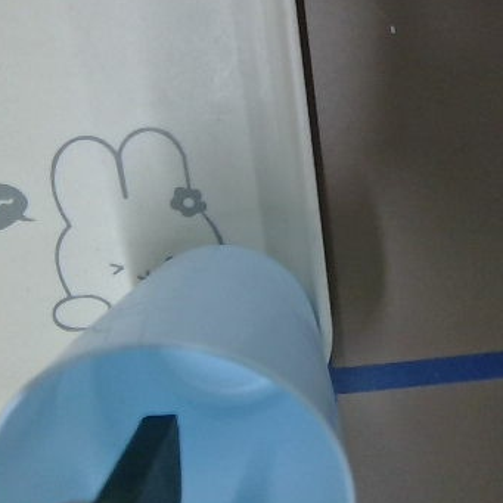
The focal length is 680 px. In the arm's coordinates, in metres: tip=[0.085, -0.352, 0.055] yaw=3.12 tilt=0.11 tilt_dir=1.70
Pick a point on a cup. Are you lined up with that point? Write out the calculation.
Cup: at (214, 341)
Spot straight below the gripper: (377, 315)
Error right in the image ≈ -0.038 m
Error up in the image ≈ 0.030 m, after correcting for the viewing angle (in raw pixels, the point is below the landing spot)
Image right, in the arm's axes = (cos(yaw), sin(yaw)) = (cos(3.12), sin(3.12)) = (-1.000, 0.022)
Image up, in the arm's axes = (-sin(yaw), cos(yaw)) = (-0.022, -1.000)
Move = error right × image right + error up × image up = -0.038 × (-1.000, 0.022) + 0.030 × (-0.022, -1.000) = (0.037, -0.031) m
Target = tip + move = (0.085, -0.352) + (0.037, -0.031) = (0.122, -0.383) m
Length of the move = √(0.037² + (-0.031)²) = 0.048 m
Lined up (within 0.02 m)? 0.048 ≥ 0.02, so no
